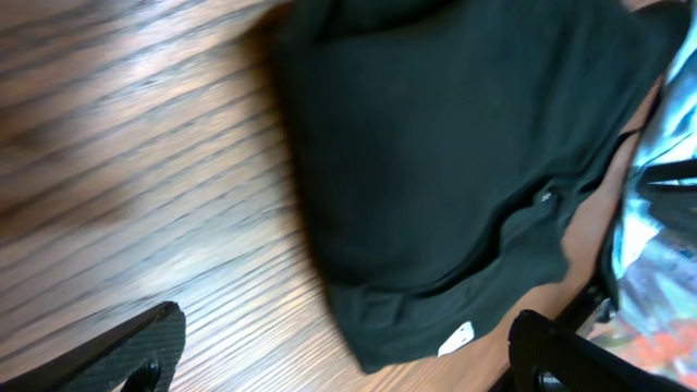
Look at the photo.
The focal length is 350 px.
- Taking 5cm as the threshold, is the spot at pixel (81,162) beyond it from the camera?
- Yes.
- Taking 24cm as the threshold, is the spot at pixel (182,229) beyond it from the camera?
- No.
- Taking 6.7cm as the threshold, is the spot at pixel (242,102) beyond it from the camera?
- Yes.
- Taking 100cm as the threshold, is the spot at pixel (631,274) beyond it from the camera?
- No.
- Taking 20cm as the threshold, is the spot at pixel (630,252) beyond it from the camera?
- Yes.
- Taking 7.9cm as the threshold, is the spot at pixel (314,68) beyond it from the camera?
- Yes.
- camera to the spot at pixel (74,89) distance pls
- The spot at pixel (74,89) is at a depth of 8.9cm.
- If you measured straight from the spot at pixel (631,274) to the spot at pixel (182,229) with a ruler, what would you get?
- The actual distance between the spot at pixel (631,274) and the spot at pixel (182,229) is close to 62.6cm.
